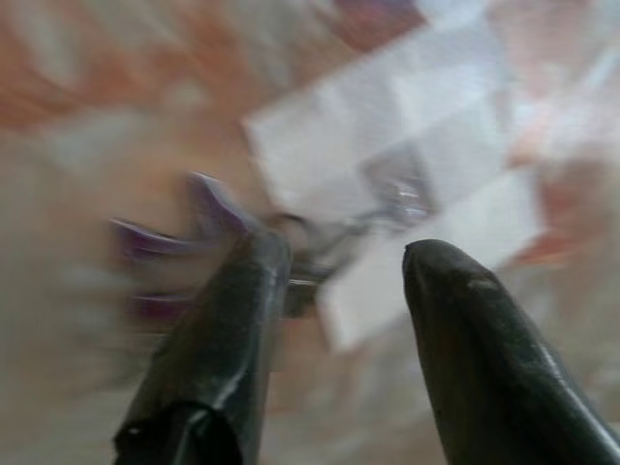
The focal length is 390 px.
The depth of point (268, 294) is 6.9 centimetres.
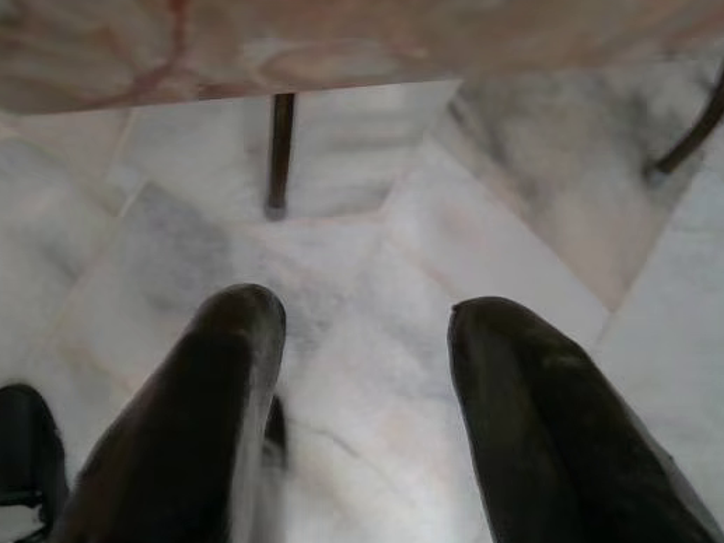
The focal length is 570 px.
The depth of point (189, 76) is 35.6 centimetres.
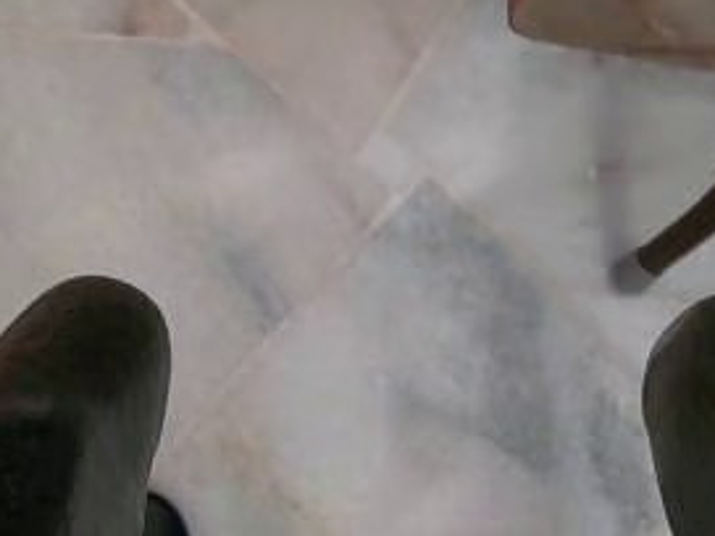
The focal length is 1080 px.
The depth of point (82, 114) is 65.8 centimetres.
